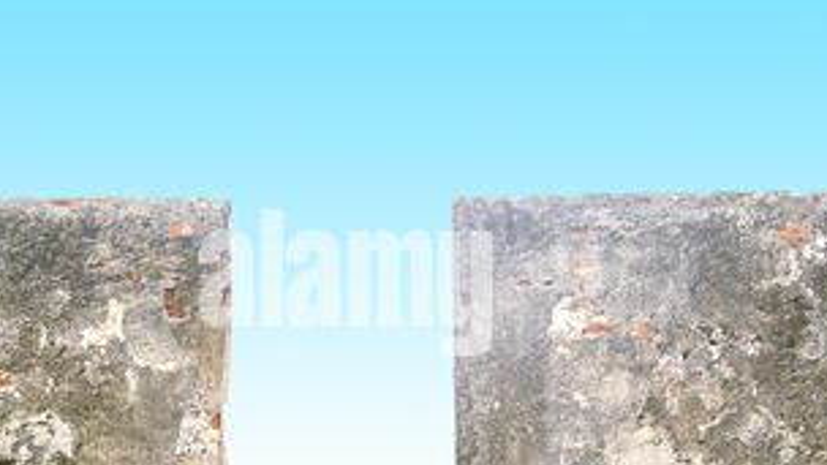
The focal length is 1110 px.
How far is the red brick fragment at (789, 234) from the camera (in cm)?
392.2
